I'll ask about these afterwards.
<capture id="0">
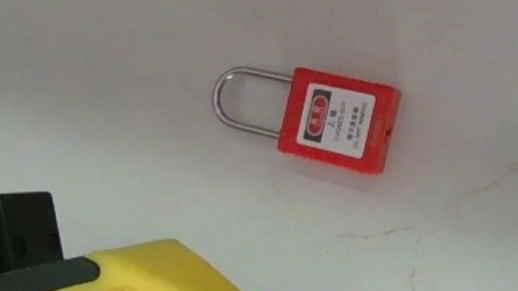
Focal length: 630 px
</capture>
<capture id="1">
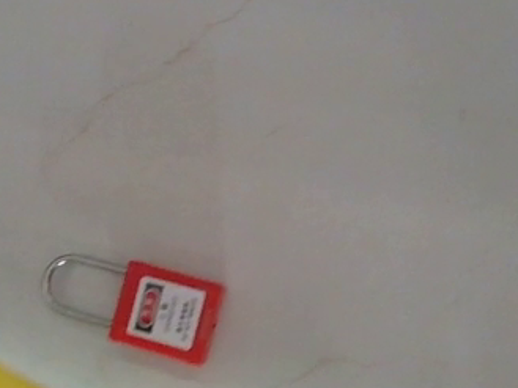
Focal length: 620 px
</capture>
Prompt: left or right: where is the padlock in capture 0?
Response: right

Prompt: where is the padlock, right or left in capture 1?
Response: left

